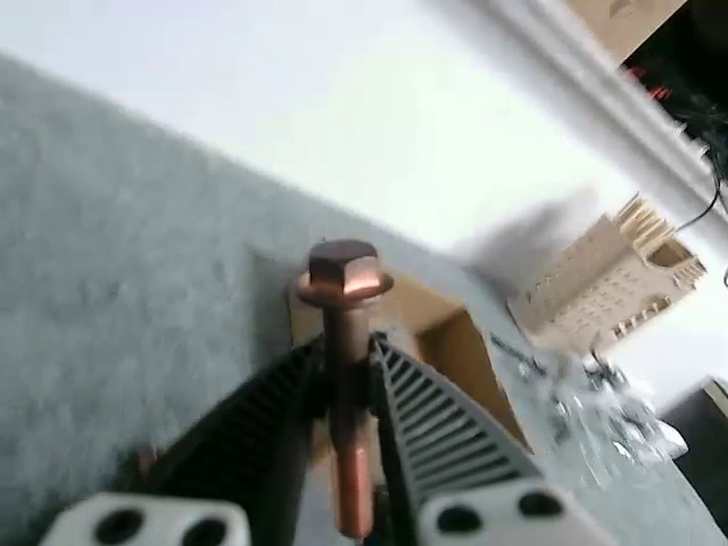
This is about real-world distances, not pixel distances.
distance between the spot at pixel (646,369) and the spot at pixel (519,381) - 0.543 meters
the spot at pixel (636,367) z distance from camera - 0.923 meters
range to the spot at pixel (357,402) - 0.115 meters
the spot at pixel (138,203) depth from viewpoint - 0.365 meters
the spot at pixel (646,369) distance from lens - 0.936 meters
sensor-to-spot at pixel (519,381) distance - 0.529 meters
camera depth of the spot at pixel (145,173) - 0.395 meters
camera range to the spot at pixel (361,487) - 0.123 meters
